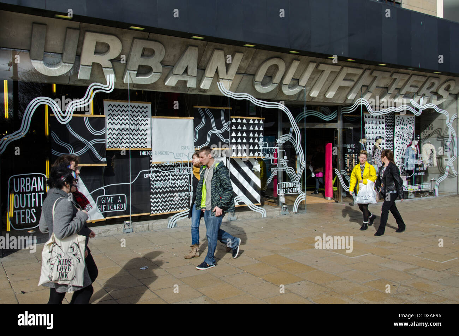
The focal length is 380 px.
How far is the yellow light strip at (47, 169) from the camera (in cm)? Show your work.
Opposite edges: (47, 158), (47, 178)
Actual size ≈ 41.2 cm
Size in the image = 178 - 158 = 20 px
Distance from the camera = focal length * actual size / size in the image = 380 * 41.2 / 20 = 782.8 cm
